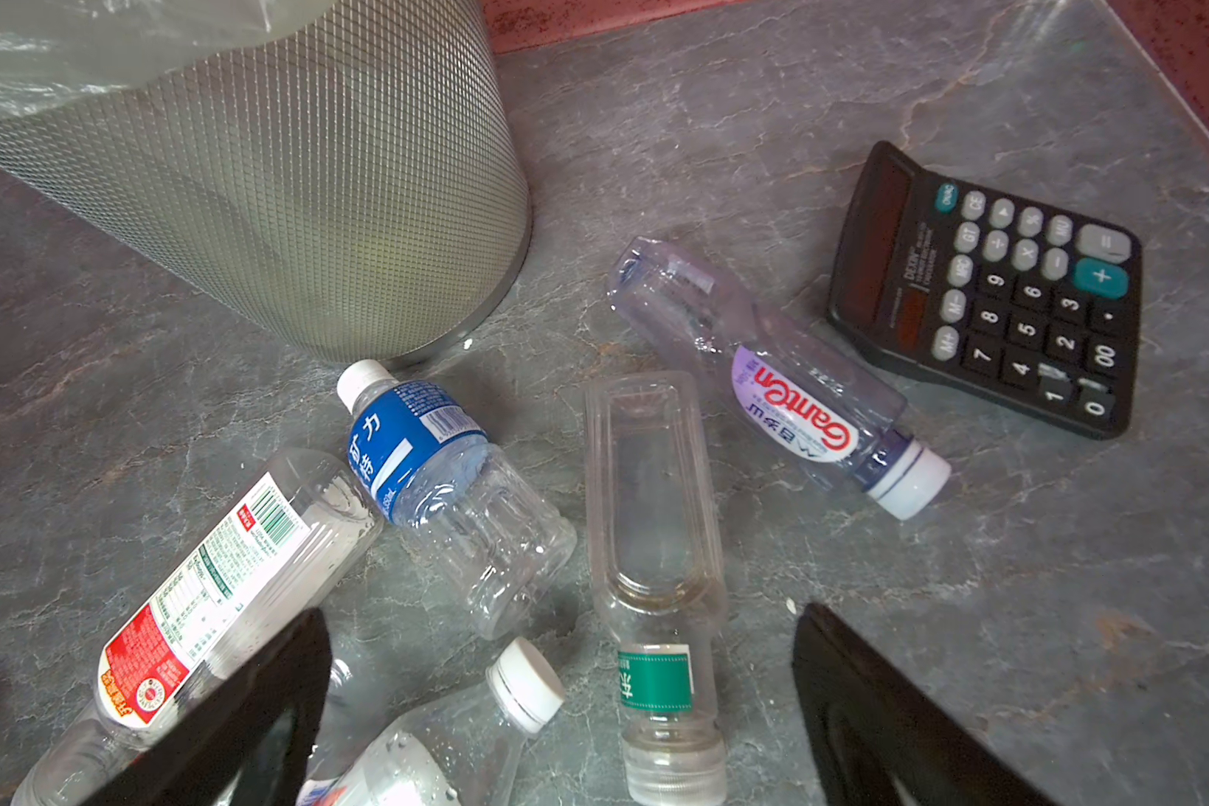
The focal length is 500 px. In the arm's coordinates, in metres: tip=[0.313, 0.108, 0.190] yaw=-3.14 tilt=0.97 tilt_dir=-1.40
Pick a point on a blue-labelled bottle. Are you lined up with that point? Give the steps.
Blue-labelled bottle: at (462, 505)
Spot straight below the gripper: (629, 634)
Gap right in the image ≈ -0.072 m
Gap up in the image ≈ 0.050 m
Image right, in the arm's axes = (cos(yaw), sin(yaw)) = (cos(-3.14), sin(-3.14)) = (-1.000, -0.002)
Image up, in the arm's axes = (-sin(yaw), cos(yaw)) = (0.002, -1.000)
Move = gap right * image right + gap up * image up = -0.072 * (-1.000, -0.002) + 0.050 * (0.002, -1.000) = (0.072, -0.050) m
New position = tip + move = (0.313, 0.108) + (0.072, -0.050) = (0.385, 0.058) m
Distance to move = sqrt(0.072^2 + (-0.050)^2) = 0.088 m
Lined up (within 0.02 m)? 0.088 >= 0.02, so no
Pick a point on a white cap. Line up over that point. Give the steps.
White cap: at (527, 686)
Spot straight below the gripper: (629, 634)
Gap right in the image ≈ -0.045 m
Gap up in the image ≈ -0.019 m
Image right, in the arm's axes = (cos(yaw), sin(yaw)) = (cos(-3.14), sin(-3.14)) = (-1.000, -0.002)
Image up, in the arm's axes = (-sin(yaw), cos(yaw)) = (0.002, -1.000)
Move = gap right * image right + gap up * image up = -0.045 * (-1.000, -0.002) + (-0.019) * (0.002, -1.000) = (0.045, 0.019) m
New position = tip + move = (0.313, 0.108) + (0.045, 0.019) = (0.358, 0.127) m
Distance to move = sqrt(0.045^2 + 0.019^2) = 0.049 m
Already lined up (within 0.02 m)? 0.049 >= 0.02, so no
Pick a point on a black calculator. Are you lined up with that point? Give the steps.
Black calculator: at (984, 287)
Spot straight below the gripper: (629, 634)
Gap right in the image ≈ 0.194 m
Gap up in the image ≈ 0.149 m
Image right, in the arm's axes = (cos(yaw), sin(yaw)) = (cos(-3.14), sin(-3.14)) = (-1.000, -0.002)
Image up, in the arm's axes = (-sin(yaw), cos(yaw)) = (0.002, -1.000)
Move = gap right * image right + gap up * image up = 0.194 * (-1.000, -0.002) + 0.149 * (0.002, -1.000) = (-0.194, -0.149) m
New position = tip + move = (0.313, 0.108) + (-0.194, -0.149) = (0.119, -0.041) m
Distance to move = sqrt((-0.194)^2 + (-0.149)^2) = 0.245 m
Lined up (within 0.02 m)? 0.245 >= 0.02, so no
